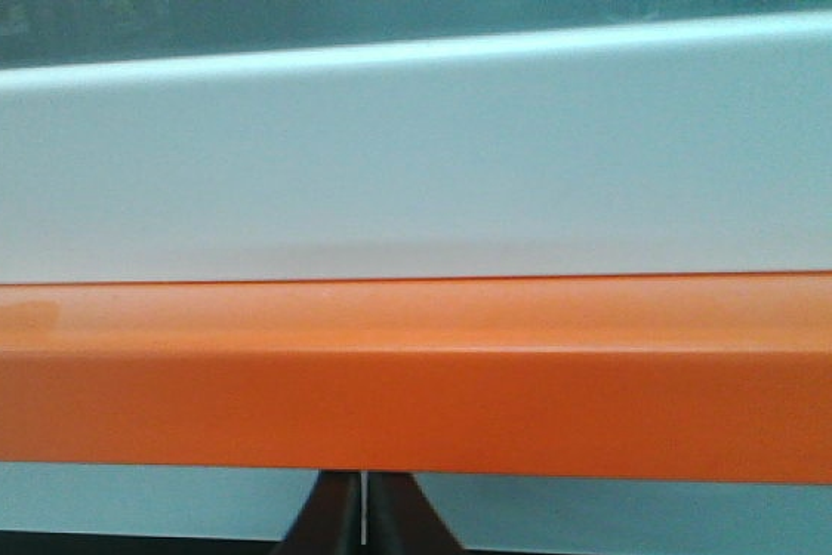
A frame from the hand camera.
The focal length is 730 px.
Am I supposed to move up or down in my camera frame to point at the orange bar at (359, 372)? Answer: Up.
